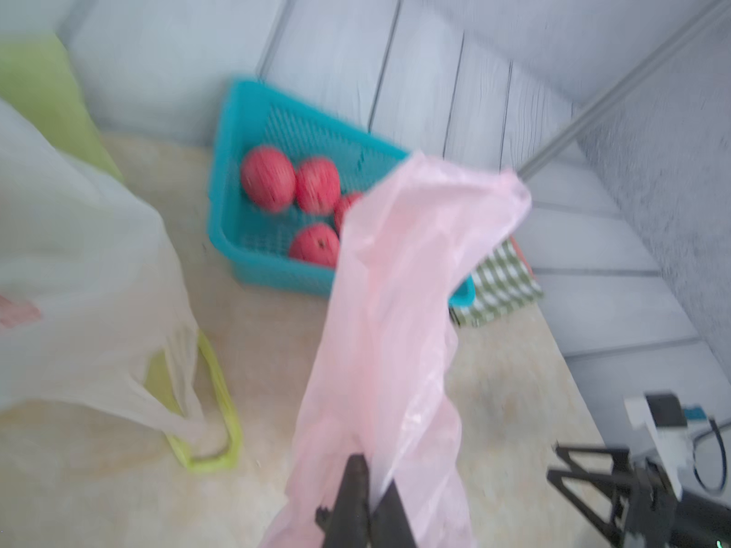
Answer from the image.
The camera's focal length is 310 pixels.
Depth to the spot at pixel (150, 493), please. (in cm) 24.7 cm
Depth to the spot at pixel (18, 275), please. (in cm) 18.3 cm
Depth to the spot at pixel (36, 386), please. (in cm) 16.3 cm
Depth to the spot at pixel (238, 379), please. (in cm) 32.2 cm
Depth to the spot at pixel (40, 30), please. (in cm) 29.6 cm
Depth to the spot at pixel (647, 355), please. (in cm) 63.0 cm
